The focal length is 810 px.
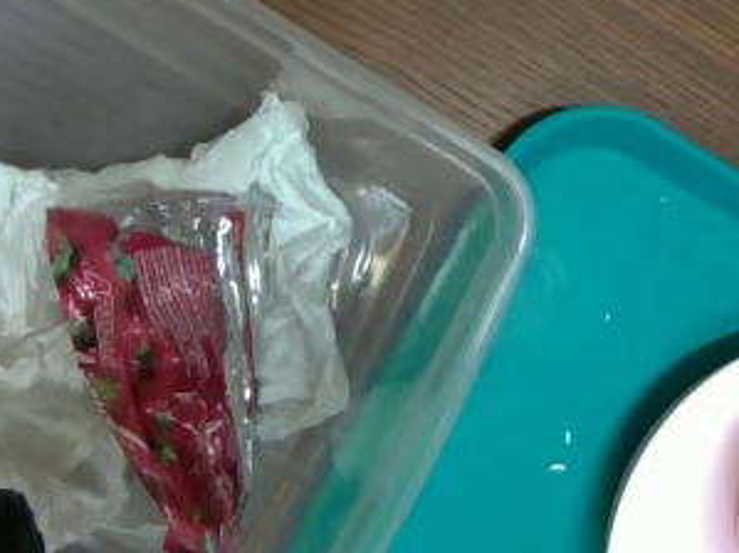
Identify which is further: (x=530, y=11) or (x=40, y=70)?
(x=530, y=11)

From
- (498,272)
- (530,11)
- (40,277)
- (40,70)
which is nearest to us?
(498,272)

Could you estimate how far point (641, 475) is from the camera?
12.16 inches

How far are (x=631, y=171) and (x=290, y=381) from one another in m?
0.157

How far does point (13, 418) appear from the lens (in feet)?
0.869

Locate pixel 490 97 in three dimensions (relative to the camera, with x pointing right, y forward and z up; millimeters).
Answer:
(47, 308, 70)

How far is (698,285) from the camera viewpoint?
12.62 inches

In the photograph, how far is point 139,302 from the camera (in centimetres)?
24.5

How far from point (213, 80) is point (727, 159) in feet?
0.680

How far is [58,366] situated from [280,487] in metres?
0.091

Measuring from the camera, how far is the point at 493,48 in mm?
307

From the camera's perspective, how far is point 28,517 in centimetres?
9.6

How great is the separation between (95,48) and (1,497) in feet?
0.747

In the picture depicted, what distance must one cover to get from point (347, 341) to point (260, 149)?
8.4 cm

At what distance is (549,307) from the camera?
313 millimetres

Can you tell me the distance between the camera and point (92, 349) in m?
0.257

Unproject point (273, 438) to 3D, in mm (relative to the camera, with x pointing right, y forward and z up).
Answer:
(-33, 282, -56)

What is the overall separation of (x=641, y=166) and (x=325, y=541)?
7.44 inches

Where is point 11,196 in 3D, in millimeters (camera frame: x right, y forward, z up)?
(-108, 250, 25)

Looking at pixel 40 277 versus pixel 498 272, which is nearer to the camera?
pixel 498 272

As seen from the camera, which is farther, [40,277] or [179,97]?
[179,97]

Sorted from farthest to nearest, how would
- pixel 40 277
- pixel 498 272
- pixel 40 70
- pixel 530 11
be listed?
pixel 530 11, pixel 40 70, pixel 40 277, pixel 498 272

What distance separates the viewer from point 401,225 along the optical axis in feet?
0.982
